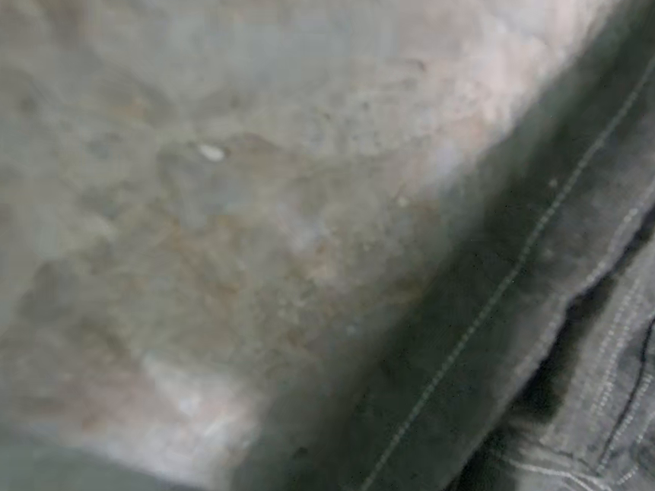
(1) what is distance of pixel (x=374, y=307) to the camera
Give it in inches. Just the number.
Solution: 2.9
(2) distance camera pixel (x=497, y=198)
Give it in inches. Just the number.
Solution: 2.9
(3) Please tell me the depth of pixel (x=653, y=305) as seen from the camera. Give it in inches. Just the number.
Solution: 3.7
